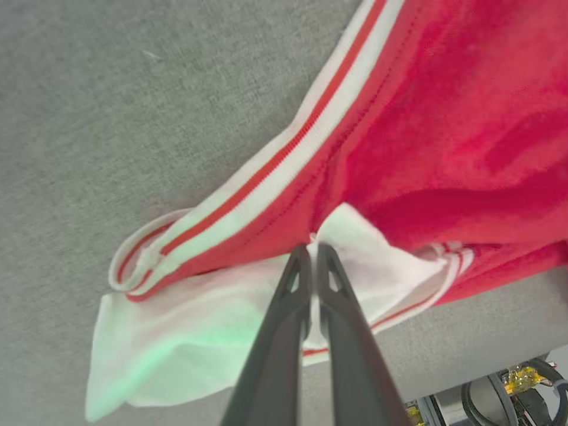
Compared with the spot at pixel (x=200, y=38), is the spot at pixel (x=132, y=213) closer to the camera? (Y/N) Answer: N.
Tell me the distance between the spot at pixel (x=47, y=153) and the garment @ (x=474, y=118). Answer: Around 5.8 inches.
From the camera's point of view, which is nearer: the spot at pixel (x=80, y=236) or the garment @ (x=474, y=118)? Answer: The garment @ (x=474, y=118).
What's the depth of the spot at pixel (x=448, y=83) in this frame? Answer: Around 3.4 inches.
